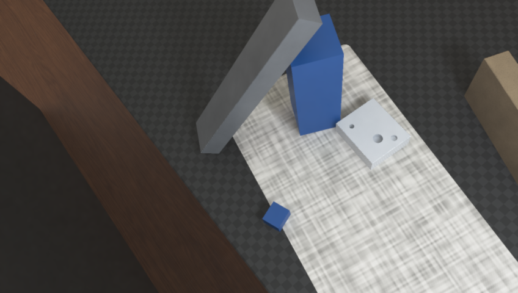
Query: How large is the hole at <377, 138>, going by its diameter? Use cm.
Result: 1.2 cm
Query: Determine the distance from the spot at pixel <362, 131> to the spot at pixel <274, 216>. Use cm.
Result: 15.3 cm
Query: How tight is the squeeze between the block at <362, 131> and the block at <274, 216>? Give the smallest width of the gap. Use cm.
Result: 11.4 cm
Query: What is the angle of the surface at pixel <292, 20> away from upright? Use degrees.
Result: 35°
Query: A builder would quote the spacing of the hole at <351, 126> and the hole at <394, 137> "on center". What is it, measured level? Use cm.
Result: 5.3 cm
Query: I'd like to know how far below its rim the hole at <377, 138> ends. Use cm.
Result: 0.8 cm
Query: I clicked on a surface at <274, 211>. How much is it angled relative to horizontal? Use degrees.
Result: 0°
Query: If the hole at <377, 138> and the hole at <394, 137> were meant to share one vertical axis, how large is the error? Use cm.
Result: 1.9 cm
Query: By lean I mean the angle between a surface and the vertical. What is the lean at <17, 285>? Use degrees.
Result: 0°
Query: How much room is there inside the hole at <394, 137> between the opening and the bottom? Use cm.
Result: 0.5 cm
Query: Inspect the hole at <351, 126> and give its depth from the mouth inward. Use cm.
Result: 0.7 cm
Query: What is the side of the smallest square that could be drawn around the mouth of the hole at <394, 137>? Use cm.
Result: 0.8 cm
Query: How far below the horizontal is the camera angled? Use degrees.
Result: 64°
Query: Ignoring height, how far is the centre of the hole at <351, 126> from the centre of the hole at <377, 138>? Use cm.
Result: 3.6 cm
